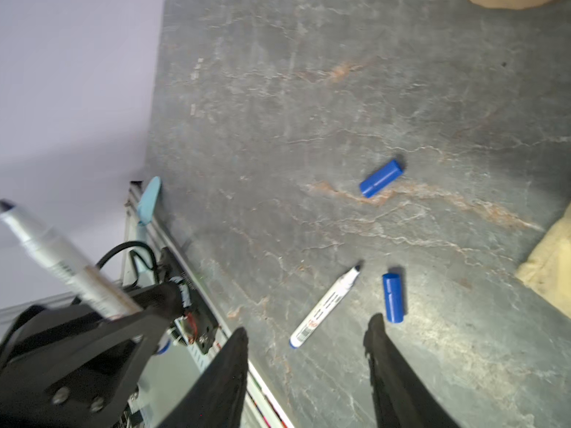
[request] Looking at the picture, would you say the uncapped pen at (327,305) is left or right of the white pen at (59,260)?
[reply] right
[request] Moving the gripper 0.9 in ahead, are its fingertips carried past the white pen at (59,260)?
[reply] nope
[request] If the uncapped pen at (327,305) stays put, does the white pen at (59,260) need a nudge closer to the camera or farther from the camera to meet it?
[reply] farther
